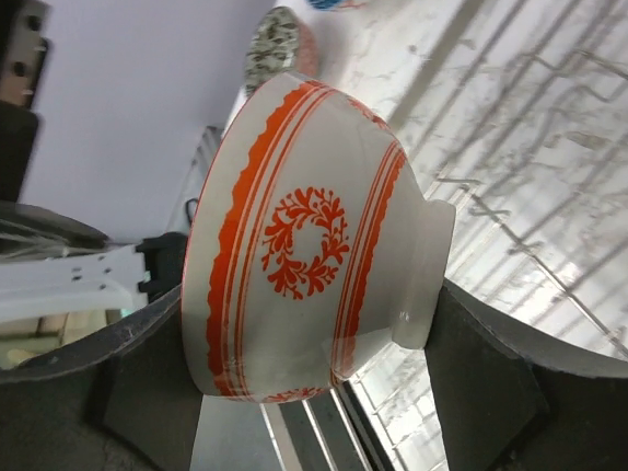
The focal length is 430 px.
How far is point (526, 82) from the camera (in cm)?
30.4
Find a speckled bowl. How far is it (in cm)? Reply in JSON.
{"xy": [282, 45], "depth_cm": 52.3}
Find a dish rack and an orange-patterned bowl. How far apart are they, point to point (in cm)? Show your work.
Dish rack: at (539, 129), depth ≈ 29.5 cm
Orange-patterned bowl: at (318, 250), depth ≈ 10.5 cm
Difference in the image plane ≈ 16.7 cm
Depth difference = 29.5 - 10.5 = 19.0 cm
Distance = √(difference in the image plane² + depth difference²) = √(16.7² + 19.0²) = 25.3 cm
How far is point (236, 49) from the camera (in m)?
0.694
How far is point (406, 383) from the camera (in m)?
0.369
